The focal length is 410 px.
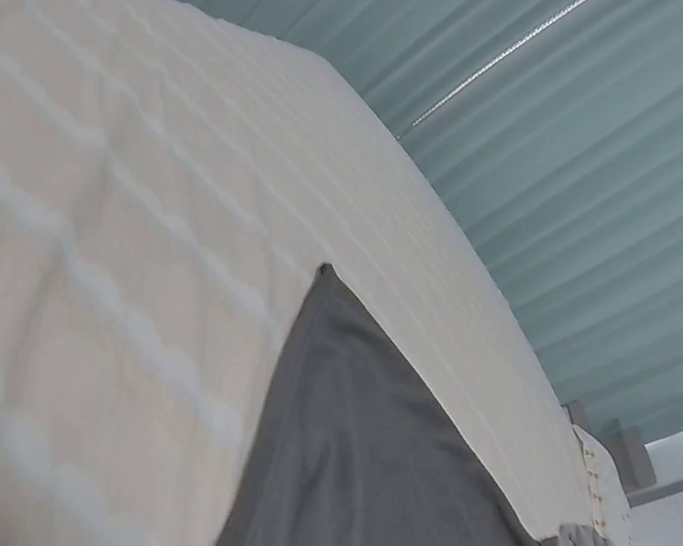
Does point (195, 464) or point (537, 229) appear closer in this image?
point (195, 464)

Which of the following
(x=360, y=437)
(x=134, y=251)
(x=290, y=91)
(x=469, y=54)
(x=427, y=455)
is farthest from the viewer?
(x=469, y=54)

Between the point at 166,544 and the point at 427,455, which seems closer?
the point at 166,544

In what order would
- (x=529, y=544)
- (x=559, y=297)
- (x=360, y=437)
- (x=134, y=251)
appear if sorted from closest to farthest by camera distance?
1. (x=134, y=251)
2. (x=360, y=437)
3. (x=529, y=544)
4. (x=559, y=297)

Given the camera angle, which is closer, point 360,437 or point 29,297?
point 29,297

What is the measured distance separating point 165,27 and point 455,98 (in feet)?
4.035

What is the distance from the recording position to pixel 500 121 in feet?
4.866

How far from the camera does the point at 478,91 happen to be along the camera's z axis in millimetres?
1463

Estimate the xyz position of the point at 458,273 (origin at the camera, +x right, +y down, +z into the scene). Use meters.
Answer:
(0.236, -0.004, 0.867)

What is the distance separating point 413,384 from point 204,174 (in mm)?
245

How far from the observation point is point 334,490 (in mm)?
208

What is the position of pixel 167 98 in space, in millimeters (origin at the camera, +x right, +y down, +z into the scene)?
(-138, -157, 335)

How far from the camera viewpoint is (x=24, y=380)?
11.6cm

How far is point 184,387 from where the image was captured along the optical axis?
0.575ft

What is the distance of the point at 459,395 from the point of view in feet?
1.585

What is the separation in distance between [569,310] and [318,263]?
159.5 centimetres

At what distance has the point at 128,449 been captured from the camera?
0.444 feet

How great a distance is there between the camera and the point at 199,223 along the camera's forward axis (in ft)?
0.852

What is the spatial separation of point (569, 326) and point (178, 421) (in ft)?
5.970

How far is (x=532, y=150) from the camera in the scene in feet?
4.887

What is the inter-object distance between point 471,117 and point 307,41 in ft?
2.043

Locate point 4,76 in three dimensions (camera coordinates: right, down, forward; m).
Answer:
(-0.192, -0.140, 0.199)

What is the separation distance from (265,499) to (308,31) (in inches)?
64.67
